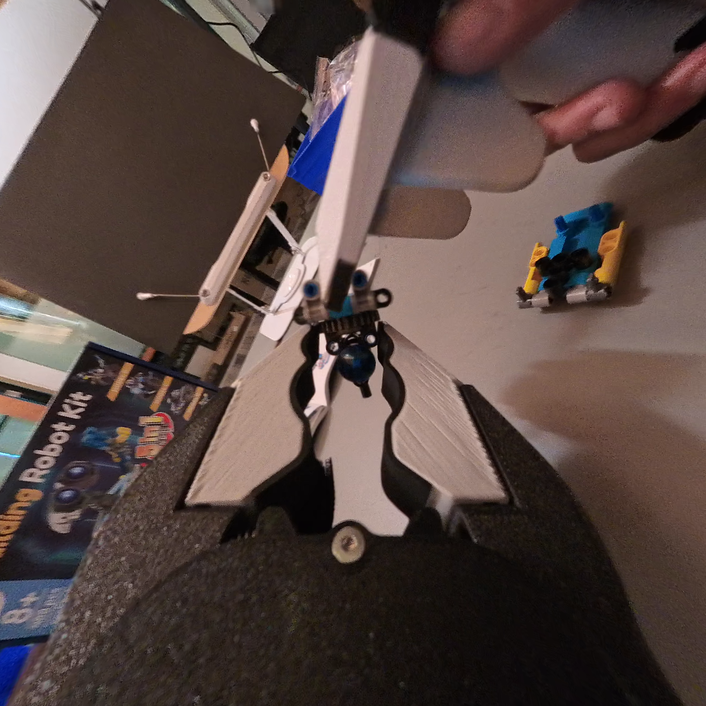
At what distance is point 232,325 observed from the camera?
4181mm

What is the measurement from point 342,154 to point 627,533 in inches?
6.28

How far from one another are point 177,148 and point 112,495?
47.3 cm

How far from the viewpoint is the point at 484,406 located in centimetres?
8.6

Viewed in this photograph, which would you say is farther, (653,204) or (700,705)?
(653,204)

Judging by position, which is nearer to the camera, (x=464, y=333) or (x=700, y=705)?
(x=700, y=705)

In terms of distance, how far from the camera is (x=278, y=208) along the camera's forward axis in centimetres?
232.3

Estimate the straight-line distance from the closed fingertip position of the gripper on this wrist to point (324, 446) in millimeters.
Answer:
164

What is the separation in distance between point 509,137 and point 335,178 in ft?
0.17

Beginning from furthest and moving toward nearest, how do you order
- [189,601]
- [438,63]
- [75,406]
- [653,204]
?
[75,406], [653,204], [438,63], [189,601]

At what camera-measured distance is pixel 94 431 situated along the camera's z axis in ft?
1.16

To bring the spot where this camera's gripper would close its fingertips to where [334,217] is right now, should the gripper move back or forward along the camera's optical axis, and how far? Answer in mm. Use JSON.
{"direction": "back", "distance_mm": 68}

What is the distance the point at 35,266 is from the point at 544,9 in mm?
576

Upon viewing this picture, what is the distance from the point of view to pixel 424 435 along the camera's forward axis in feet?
0.25

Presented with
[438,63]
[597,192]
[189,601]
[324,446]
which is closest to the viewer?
[189,601]

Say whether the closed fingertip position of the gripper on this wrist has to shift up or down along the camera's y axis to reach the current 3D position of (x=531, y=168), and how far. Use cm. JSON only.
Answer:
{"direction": "up", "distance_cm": 3.9}

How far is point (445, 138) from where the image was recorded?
0.08 m

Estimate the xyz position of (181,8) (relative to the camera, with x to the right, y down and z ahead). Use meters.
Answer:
(-0.316, -0.634, 0.545)

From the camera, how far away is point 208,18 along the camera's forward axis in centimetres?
363.3

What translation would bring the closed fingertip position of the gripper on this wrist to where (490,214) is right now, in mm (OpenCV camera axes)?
(109, -95, 82)

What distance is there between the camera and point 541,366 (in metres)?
0.16

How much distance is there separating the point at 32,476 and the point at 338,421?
345 millimetres

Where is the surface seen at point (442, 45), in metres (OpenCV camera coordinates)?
(0.022, -0.078, 0.075)

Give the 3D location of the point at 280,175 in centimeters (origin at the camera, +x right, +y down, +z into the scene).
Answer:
(-11.0, -26.8, 44.8)

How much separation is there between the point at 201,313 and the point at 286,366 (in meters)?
0.39

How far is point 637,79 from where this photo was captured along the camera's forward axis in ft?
0.32

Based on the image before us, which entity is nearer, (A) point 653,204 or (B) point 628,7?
(B) point 628,7
